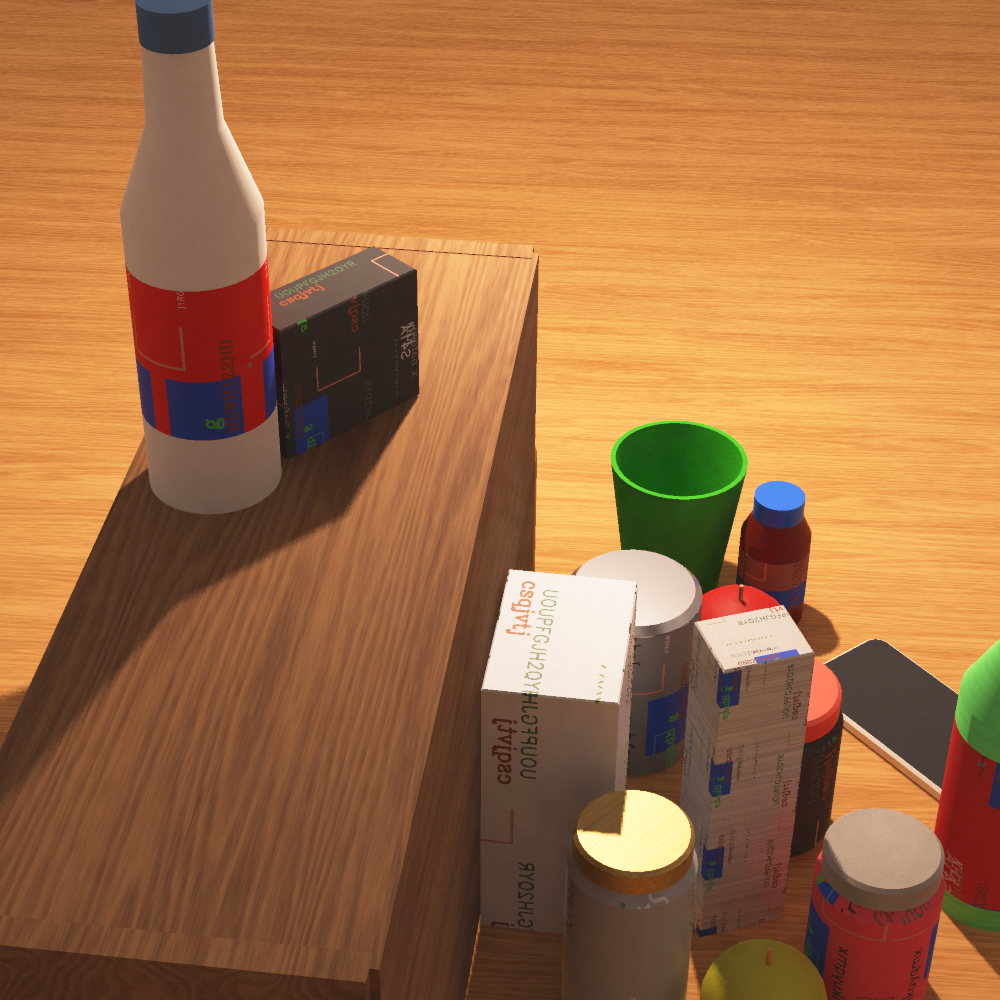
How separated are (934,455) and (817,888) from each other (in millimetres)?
494

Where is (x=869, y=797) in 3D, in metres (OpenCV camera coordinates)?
(0.204, 0.164, 1.181)

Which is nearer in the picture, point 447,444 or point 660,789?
point 447,444

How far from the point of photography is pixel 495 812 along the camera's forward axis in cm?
105.4

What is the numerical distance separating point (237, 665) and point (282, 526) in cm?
9.5

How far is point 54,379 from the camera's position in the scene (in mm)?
1515

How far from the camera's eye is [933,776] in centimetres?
118.3

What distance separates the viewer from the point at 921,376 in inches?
60.07

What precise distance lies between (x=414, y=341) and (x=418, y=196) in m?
0.745

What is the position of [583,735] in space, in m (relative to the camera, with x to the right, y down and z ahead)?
(0.040, 0.112, 1.015)

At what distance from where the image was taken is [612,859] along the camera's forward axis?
97.7cm

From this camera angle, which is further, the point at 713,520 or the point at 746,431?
the point at 746,431

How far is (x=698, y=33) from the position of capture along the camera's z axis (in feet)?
6.554

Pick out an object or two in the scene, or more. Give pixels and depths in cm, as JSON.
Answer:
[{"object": "bottle", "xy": [198, 279], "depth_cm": 88.3}]

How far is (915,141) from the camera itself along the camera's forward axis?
1.822 metres

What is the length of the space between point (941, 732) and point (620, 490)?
23.3 cm

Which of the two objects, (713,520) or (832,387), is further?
(832,387)

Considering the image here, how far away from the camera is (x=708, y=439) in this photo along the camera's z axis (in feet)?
4.294
